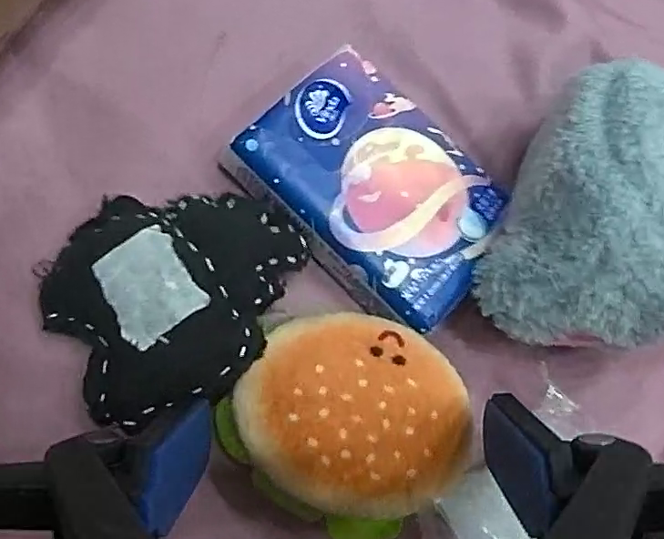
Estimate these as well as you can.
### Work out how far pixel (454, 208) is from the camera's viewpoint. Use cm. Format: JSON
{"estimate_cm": 17.4}

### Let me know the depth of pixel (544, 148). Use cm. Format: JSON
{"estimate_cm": 16.2}

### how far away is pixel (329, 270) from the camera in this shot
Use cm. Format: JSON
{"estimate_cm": 17.5}

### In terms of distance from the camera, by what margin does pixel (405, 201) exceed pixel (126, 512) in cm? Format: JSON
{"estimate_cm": 9.2}

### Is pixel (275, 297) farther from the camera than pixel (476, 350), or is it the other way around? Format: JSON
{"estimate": "pixel (476, 350)"}

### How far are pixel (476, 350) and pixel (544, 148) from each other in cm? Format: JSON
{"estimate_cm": 5.8}

